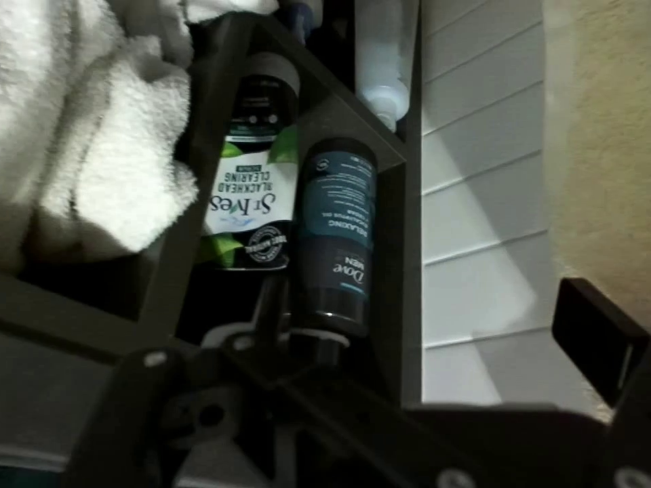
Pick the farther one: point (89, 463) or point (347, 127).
point (347, 127)
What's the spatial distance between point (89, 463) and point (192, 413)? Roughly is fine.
3 cm
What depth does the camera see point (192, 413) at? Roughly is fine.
11 cm
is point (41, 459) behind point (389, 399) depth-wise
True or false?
false
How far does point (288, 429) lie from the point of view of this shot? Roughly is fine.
9 cm
